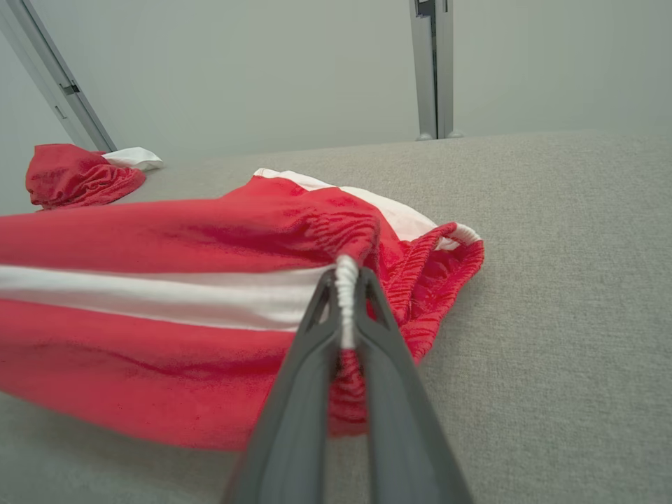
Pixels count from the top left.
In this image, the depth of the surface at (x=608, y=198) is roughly 27.5 cm.
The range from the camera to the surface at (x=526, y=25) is 60.1 cm.
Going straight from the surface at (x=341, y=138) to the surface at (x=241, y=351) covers 79.9 cm.
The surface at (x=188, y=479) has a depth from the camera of 19.3 cm.
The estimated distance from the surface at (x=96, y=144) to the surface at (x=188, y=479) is 118.0 cm.
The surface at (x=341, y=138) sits 85.7 cm from the camera.
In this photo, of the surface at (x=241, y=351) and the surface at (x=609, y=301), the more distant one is the surface at (x=609, y=301).
